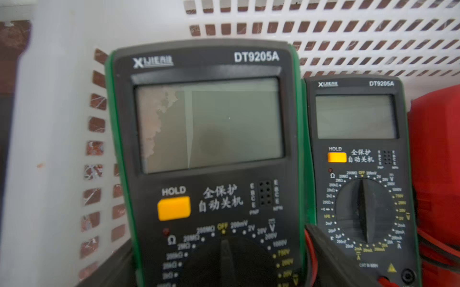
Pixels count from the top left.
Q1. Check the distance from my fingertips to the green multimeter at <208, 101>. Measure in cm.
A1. The gap is 7 centimeters.

